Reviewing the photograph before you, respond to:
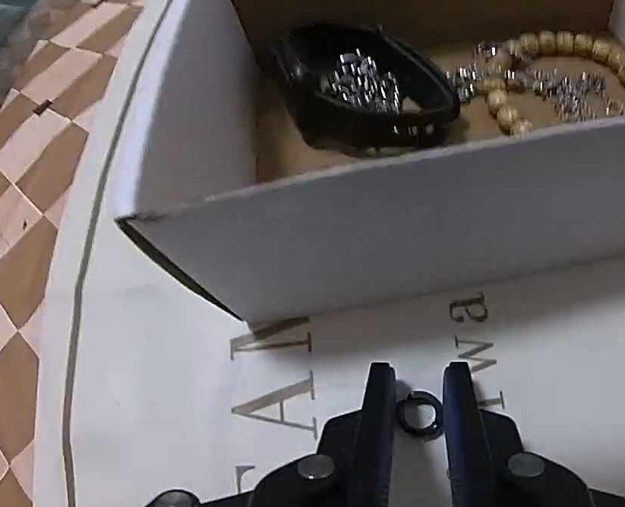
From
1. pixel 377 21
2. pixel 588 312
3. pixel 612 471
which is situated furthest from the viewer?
pixel 377 21

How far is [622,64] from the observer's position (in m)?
0.152

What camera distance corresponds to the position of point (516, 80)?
16.5 centimetres

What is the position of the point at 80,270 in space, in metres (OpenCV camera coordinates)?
(-0.103, 0.007, 0.186)

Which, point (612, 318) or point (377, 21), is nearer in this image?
point (612, 318)

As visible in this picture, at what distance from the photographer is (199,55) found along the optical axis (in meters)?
0.134

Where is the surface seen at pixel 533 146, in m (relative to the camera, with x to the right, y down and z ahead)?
(0.040, -0.020, 0.077)

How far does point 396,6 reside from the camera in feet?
0.558

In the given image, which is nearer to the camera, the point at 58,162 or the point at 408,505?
the point at 408,505

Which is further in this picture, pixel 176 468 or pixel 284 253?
pixel 176 468

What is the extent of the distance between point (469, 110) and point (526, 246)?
2.94 inches

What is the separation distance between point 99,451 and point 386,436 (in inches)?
4.53

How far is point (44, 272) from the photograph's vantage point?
193mm

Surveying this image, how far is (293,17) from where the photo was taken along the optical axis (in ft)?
0.573

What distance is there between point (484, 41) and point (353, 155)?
0.084m

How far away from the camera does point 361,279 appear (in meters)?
0.125

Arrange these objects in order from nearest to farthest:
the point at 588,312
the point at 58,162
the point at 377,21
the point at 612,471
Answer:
the point at 612,471 → the point at 588,312 → the point at 377,21 → the point at 58,162

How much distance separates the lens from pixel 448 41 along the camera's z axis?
184 millimetres

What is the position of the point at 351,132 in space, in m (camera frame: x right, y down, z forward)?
(0.013, -0.044, 0.164)

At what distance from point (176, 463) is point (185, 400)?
0.022 m

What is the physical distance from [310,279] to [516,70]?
0.128 metres

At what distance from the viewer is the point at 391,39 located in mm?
170
